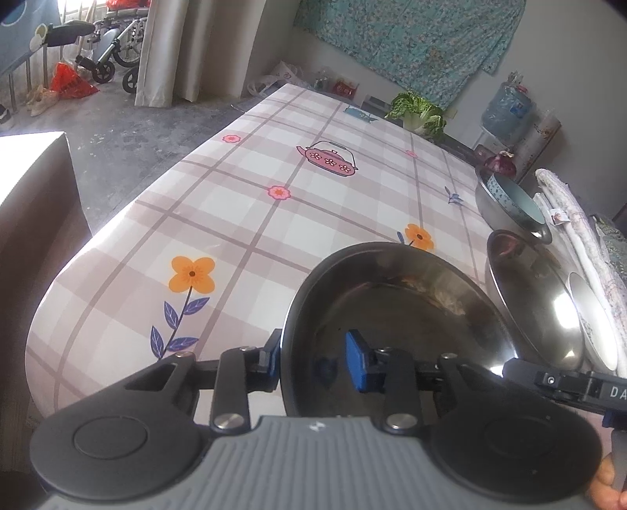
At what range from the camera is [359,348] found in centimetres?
11.3

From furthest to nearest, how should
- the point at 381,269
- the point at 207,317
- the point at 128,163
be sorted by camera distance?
the point at 128,163 → the point at 381,269 → the point at 207,317

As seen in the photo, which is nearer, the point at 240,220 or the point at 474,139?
the point at 240,220

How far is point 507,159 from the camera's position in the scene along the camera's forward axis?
0.61 metres

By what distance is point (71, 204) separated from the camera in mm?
429

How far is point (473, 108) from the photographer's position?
5.438 ft

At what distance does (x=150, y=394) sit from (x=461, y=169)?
575mm

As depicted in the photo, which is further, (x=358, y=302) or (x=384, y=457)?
(x=358, y=302)

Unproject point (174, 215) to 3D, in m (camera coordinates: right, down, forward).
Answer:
(-0.110, -0.040, 0.207)

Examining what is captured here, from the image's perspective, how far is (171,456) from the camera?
0.147 ft

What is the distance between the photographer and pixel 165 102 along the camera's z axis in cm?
115.8

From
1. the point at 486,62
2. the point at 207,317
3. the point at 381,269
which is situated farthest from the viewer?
the point at 486,62

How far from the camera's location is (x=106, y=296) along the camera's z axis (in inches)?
5.78

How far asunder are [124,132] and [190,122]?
319 millimetres

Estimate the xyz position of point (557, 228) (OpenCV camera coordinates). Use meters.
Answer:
(0.736, -0.118, 0.655)

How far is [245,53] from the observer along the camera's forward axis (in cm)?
124.7

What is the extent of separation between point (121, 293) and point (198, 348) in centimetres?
6.2

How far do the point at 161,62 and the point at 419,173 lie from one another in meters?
1.35

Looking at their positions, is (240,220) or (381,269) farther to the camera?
(240,220)

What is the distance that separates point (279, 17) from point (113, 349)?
1911 mm

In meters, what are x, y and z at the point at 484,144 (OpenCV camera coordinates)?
(1.148, -0.832, 1.625)

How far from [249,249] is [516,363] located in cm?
20.6

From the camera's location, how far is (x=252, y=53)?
1.27 metres
